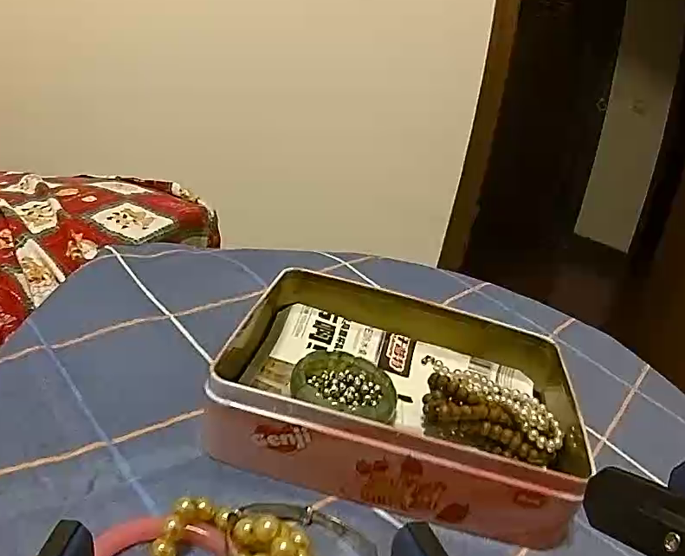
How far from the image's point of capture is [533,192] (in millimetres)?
3024

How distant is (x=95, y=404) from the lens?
0.841 feet

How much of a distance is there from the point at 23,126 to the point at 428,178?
1241 millimetres

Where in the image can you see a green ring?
(344, 387)

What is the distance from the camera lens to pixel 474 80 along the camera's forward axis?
135.8 centimetres

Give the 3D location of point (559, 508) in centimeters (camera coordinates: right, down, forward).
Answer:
(10.9, 10.2, 22.3)

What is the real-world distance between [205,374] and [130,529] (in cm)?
12.6

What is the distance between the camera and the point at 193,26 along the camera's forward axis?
1.33 meters

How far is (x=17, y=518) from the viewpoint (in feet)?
0.58

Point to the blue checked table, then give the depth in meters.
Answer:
[80,417], 0.244 meters

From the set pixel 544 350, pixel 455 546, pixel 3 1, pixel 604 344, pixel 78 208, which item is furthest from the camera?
pixel 3 1

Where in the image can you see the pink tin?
(391, 478)

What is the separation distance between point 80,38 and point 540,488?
5.309 ft

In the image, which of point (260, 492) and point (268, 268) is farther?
point (268, 268)

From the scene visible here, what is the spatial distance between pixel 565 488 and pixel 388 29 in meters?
1.34

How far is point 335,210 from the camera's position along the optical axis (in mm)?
1532

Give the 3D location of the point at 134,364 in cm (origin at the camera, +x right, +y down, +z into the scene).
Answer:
(-12.2, 4.9, 29.6)

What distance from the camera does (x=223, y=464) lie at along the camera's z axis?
0.25 meters

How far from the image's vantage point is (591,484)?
0.448 ft

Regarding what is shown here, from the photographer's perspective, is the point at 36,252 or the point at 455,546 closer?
the point at 455,546
